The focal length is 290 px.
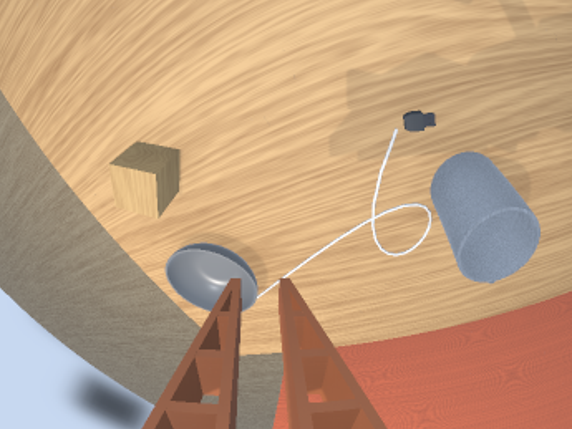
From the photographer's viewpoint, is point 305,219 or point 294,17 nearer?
point 294,17

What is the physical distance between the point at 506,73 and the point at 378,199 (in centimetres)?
18.9

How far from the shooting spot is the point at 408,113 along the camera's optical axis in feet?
0.783

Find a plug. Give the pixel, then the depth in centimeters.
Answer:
[418, 120], 23.7 centimeters

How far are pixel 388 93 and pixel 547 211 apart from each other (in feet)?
0.828

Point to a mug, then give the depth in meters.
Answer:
[473, 201], 0.204 meters

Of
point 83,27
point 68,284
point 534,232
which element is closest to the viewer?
point 534,232

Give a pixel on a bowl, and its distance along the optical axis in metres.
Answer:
(209, 274), 0.407 metres

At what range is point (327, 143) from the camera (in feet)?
0.901

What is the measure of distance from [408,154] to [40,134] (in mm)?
458

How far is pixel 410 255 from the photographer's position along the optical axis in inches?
13.39

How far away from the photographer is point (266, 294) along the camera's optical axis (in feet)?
1.383

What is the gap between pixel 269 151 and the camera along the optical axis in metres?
0.288

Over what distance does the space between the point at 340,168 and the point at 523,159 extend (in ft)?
0.670

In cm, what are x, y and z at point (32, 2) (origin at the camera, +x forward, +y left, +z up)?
(18.6, 27.9, 26.3)

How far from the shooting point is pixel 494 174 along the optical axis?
8.41 inches

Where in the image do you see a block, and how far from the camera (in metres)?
[145, 178], 0.257 metres

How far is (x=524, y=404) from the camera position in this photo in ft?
1.291

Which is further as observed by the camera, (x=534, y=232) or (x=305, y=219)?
(x=305, y=219)

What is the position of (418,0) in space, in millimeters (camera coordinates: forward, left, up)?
(183, -112, 177)

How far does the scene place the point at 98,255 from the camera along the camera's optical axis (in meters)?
1.634
